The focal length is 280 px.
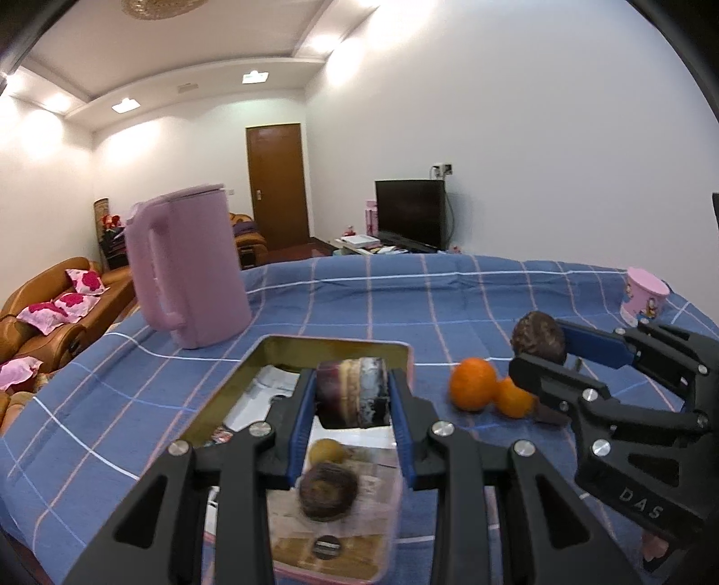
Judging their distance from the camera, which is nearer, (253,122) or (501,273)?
(501,273)

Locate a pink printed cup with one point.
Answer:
[644,299]

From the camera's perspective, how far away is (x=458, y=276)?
405 mm

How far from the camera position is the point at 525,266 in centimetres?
39.7

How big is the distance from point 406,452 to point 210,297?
33.7 cm

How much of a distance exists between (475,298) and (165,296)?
44.5 cm

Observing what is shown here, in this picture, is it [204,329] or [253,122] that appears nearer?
[204,329]

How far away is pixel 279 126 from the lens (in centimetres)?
353.9

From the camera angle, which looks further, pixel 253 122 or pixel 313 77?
pixel 253 122

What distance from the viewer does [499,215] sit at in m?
1.290

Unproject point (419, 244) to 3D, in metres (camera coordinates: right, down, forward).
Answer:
(0.456, -0.425, 1.792)

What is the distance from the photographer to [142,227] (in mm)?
225

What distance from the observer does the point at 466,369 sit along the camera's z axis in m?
0.213

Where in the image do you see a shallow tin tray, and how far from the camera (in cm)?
[335,344], 26.2 cm

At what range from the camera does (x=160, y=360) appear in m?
0.307

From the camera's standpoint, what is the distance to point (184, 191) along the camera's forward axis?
26.9cm

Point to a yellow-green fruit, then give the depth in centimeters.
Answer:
(326, 450), 17.0 centimeters

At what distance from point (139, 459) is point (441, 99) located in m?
2.041

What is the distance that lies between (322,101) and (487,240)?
3.047 metres

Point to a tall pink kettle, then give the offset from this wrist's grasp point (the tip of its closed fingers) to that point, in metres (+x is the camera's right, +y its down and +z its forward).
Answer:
(189, 274), offset (-0.207, -0.077, 0.175)

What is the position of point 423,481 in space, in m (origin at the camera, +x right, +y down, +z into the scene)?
(0.020, 0.049, 0.065)

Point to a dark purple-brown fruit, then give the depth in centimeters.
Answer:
(328,491), 13.7 centimeters
